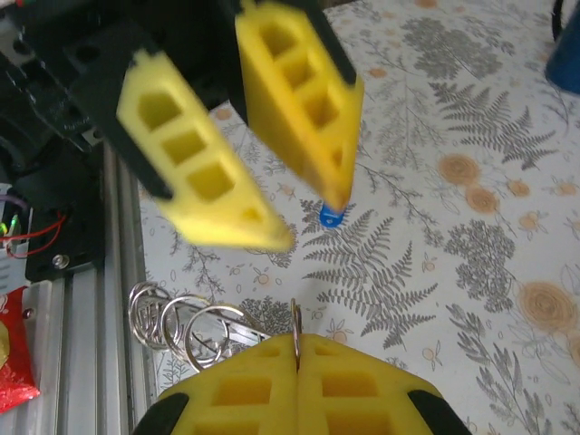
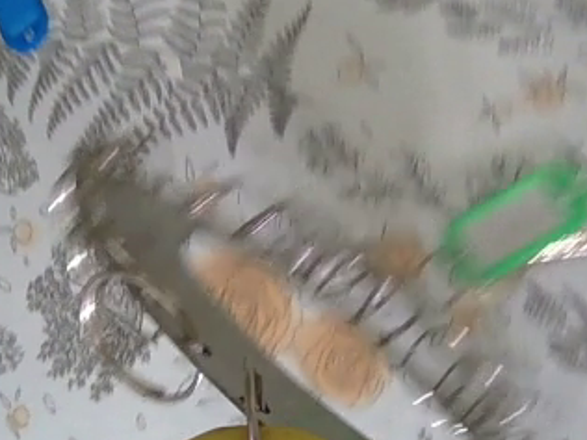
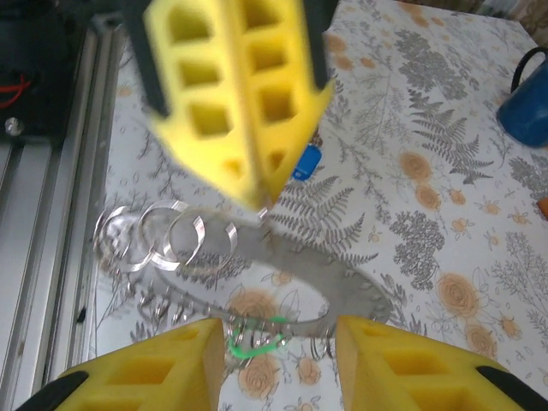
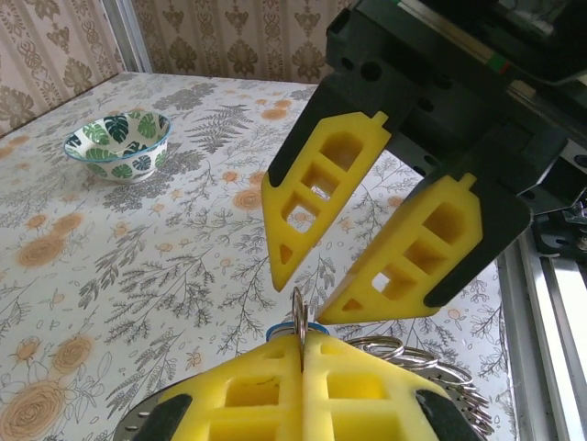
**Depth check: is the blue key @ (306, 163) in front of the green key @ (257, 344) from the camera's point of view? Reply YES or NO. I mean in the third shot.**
NO

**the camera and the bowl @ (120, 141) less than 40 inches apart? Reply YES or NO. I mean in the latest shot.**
YES

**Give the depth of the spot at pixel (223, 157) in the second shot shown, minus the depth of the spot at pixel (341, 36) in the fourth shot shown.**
5.6 inches

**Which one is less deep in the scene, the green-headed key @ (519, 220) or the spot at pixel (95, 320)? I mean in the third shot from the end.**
The green-headed key @ (519, 220)

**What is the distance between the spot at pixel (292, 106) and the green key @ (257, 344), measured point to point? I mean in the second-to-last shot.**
8.0 inches

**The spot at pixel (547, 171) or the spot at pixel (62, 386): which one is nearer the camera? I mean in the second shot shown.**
The spot at pixel (547, 171)

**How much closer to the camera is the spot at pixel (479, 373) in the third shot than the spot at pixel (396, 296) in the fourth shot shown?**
2.1 inches

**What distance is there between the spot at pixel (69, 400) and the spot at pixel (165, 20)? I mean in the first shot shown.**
11.5 inches

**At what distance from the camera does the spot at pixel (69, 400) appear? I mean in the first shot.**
10.7 inches

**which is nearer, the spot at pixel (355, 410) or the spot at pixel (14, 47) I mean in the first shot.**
The spot at pixel (355, 410)

